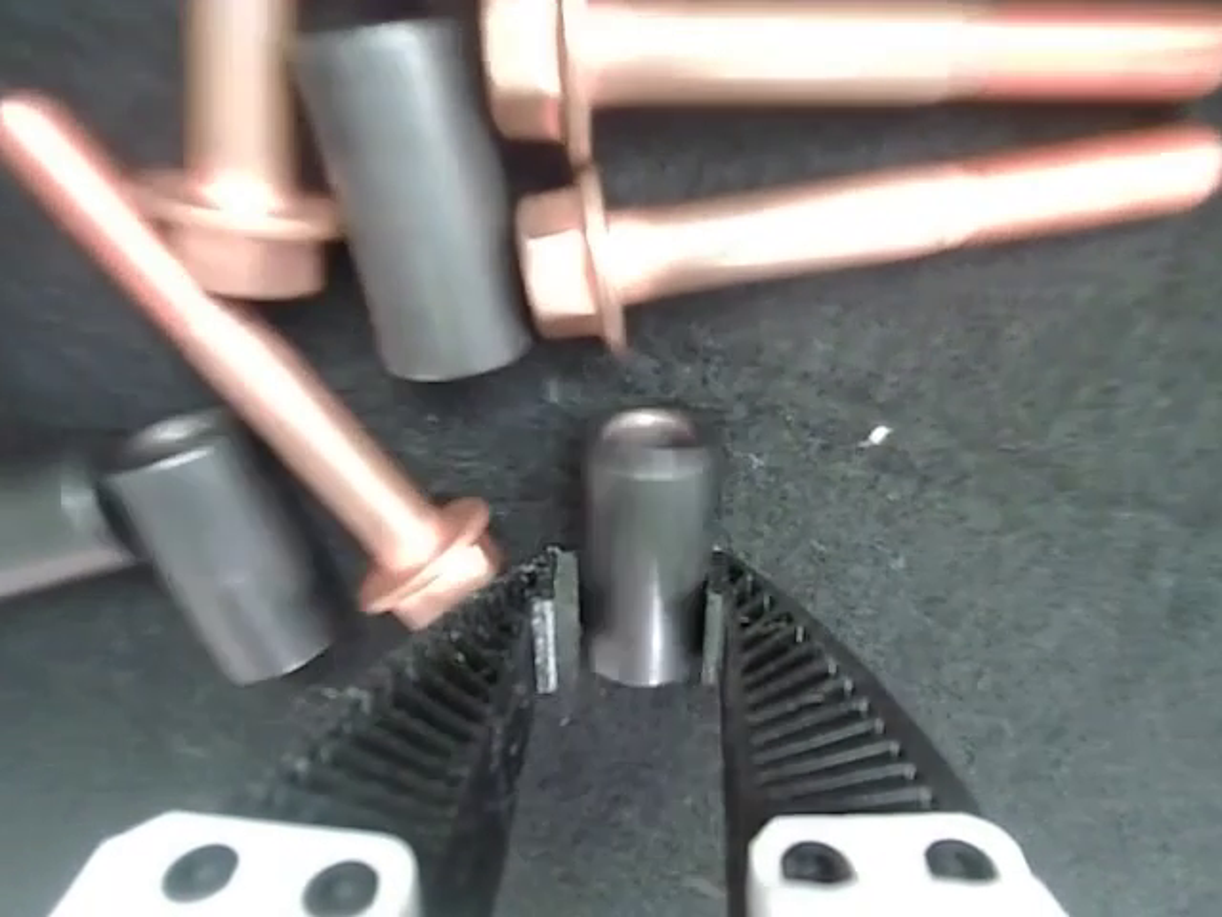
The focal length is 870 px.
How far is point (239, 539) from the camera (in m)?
0.118
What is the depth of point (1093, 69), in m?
0.094
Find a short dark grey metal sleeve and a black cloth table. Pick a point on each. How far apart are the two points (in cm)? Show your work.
Short dark grey metal sleeve: at (646, 516), depth ~ 11.3 cm
Black cloth table: at (993, 574), depth ~ 13.4 cm
Offset in the image plane ~ 5.6 cm
Depth offset = 13.4 - 11.3 = 2.1 cm
Straight-line distance = sqrt(offset in the image plane**2 + depth offset**2) = sqrt(5.6**2 + 2.1**2) = 6.0 cm
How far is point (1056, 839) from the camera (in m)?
0.165
